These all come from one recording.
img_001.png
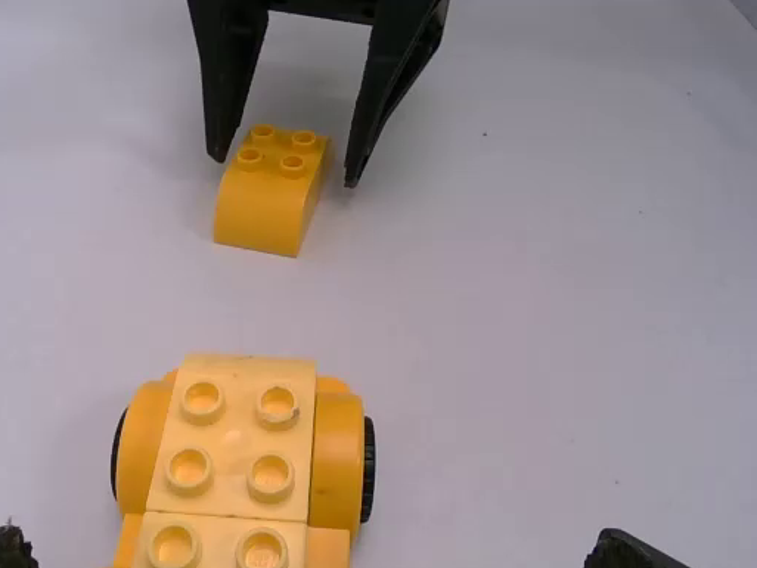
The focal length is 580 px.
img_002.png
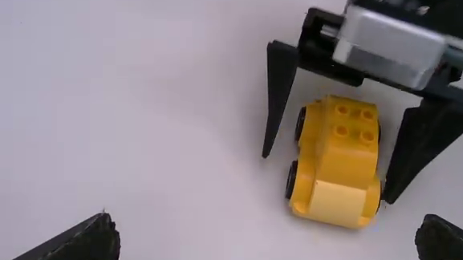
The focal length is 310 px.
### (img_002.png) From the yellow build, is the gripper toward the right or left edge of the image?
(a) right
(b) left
b

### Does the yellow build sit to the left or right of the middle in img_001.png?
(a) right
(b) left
b

